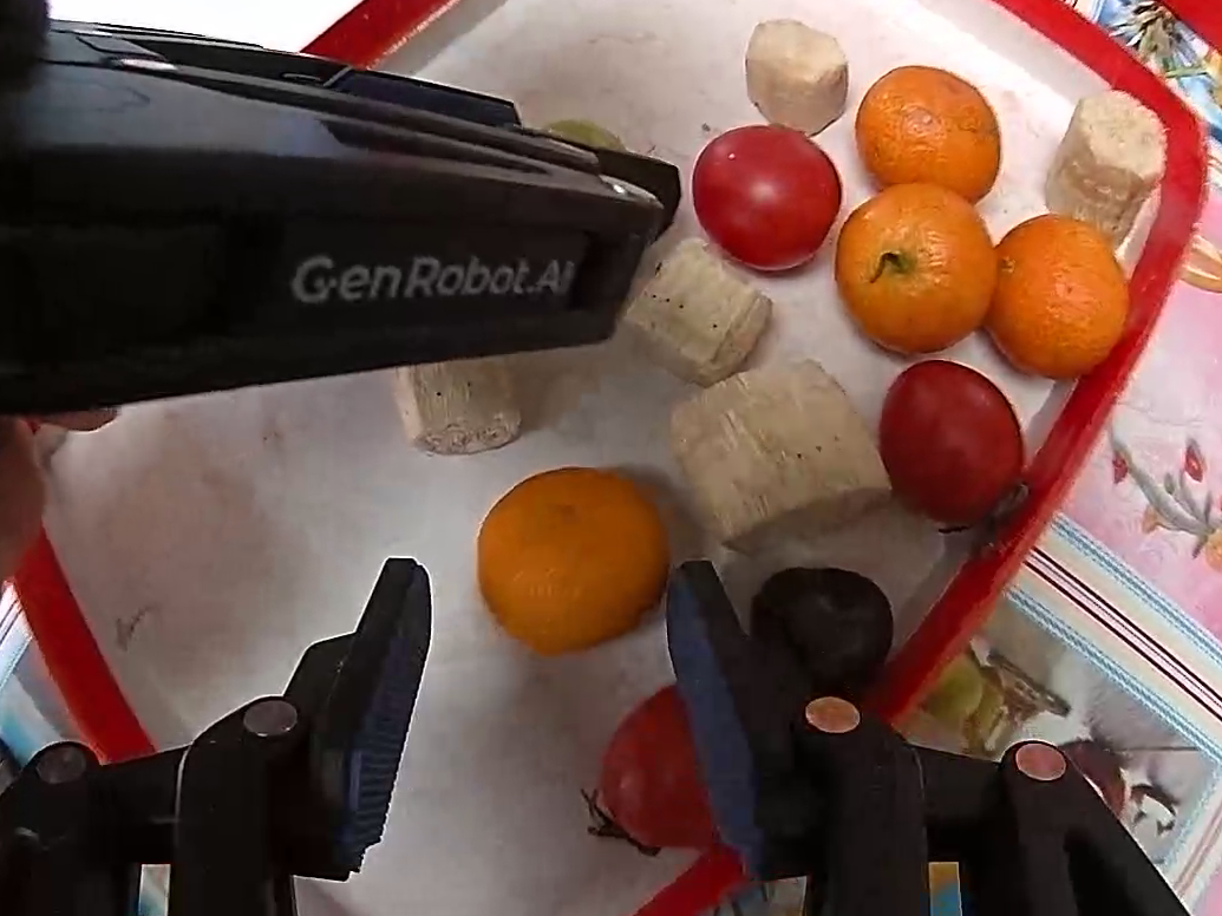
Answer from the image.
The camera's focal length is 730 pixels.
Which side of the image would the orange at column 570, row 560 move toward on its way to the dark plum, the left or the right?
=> right
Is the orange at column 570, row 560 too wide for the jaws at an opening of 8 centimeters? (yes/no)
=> no
